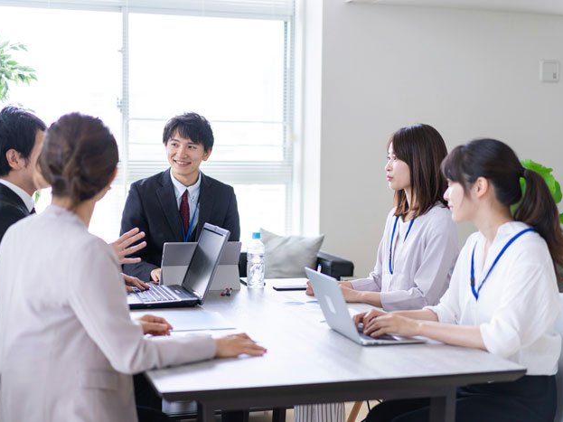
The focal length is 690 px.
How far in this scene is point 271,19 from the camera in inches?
206

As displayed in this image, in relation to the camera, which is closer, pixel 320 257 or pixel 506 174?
pixel 506 174

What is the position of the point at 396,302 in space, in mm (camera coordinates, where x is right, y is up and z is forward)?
(427, -340, 2582)

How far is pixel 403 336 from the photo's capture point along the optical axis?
1999 millimetres

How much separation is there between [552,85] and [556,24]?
0.47 metres

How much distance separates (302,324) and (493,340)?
59 centimetres

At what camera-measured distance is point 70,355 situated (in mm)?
1585

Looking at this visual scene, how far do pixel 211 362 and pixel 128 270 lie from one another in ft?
4.80

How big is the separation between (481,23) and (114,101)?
9.24 ft

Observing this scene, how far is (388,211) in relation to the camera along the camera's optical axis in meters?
5.17

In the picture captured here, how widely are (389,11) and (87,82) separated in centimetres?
224

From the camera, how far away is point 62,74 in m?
4.82

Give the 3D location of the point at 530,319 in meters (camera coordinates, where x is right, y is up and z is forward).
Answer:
(0.68, -0.30, 1.89)

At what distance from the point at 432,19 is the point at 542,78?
1.06 meters

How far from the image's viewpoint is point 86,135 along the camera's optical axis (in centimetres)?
162

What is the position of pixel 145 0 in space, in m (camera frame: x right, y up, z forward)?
(-0.97, 1.50, 4.92)

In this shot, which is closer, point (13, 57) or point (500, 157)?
point (500, 157)

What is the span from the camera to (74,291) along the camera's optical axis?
1.52 meters

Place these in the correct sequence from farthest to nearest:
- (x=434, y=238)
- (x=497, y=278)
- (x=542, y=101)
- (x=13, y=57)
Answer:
(x=542, y=101), (x=13, y=57), (x=434, y=238), (x=497, y=278)

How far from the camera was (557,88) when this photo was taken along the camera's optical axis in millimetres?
5550

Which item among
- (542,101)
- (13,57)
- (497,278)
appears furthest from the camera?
(542,101)

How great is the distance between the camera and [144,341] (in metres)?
1.60

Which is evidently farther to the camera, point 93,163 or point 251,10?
point 251,10
